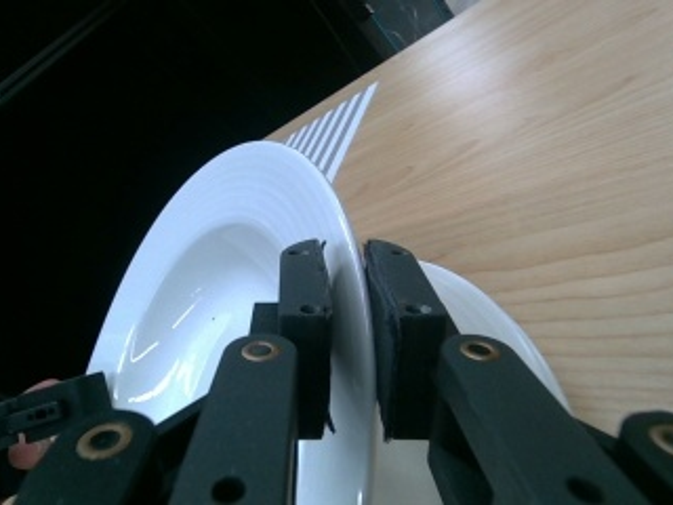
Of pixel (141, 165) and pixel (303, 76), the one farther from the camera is pixel (303, 76).
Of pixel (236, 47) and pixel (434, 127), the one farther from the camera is pixel (236, 47).
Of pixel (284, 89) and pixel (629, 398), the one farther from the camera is pixel (284, 89).
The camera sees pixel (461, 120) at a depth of 1.1 feet.
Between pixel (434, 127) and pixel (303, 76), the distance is 4.1 feet.
